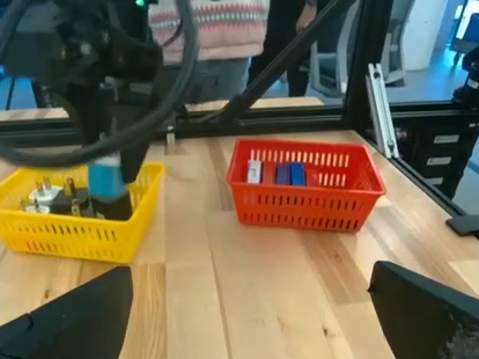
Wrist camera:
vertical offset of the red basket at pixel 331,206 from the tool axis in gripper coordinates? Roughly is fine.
down: 0.07 m
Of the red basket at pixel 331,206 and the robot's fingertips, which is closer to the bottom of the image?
the robot's fingertips
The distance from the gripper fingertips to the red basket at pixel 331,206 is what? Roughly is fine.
0.28 m
